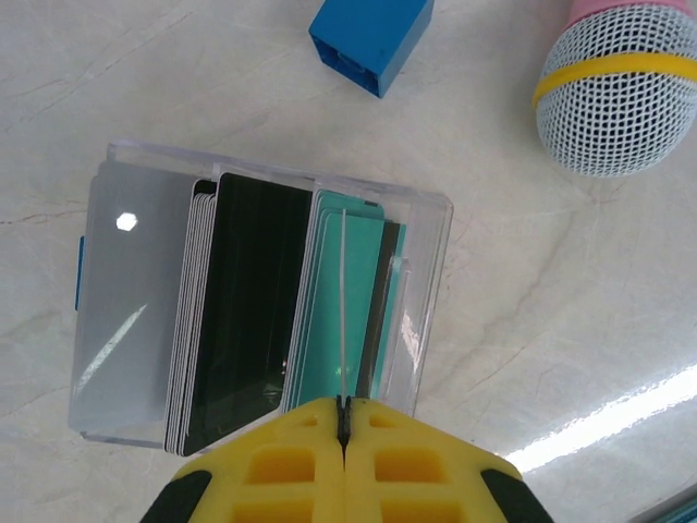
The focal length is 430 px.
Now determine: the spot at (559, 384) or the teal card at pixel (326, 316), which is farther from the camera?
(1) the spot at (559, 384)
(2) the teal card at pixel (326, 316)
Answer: 1
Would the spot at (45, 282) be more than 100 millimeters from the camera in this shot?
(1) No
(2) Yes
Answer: 2
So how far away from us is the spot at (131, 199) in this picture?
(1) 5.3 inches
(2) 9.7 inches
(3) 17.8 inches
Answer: 1
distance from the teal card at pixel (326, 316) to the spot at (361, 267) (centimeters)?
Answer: 2.3 centimeters.
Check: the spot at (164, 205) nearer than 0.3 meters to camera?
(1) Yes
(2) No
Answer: 1
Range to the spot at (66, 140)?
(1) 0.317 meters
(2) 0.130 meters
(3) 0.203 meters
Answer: 3
